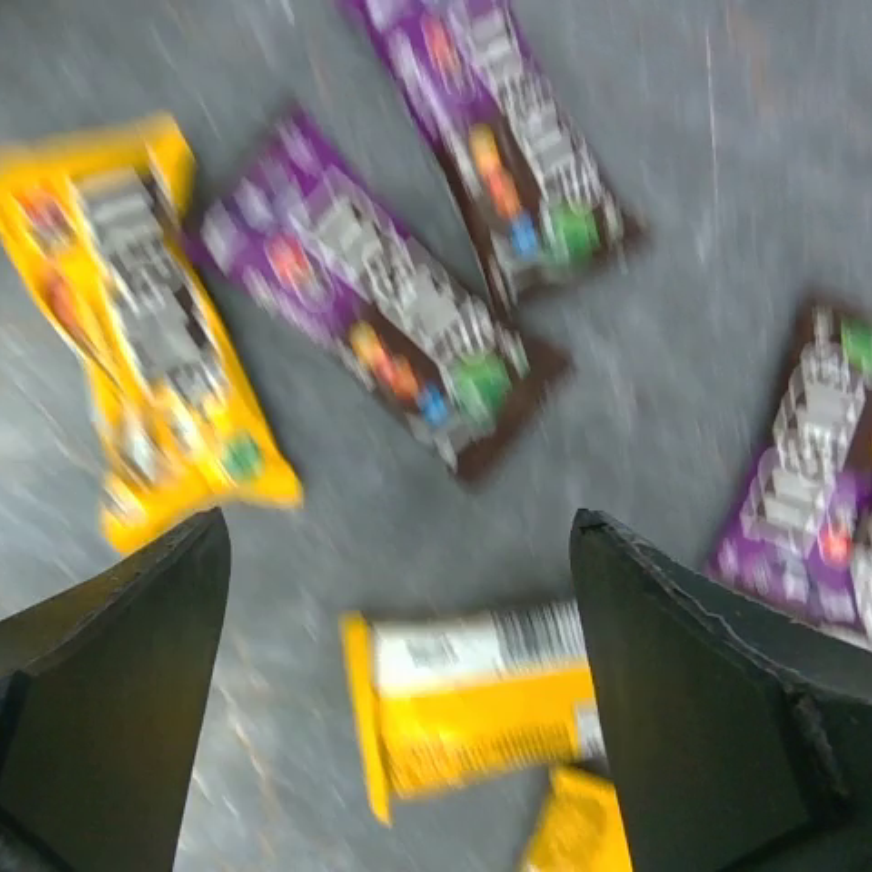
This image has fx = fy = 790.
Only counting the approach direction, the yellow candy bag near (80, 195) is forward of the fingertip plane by 12.8 centimeters.
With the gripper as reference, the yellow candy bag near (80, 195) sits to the left.
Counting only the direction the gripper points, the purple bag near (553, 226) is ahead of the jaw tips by 14.5 centimeters.
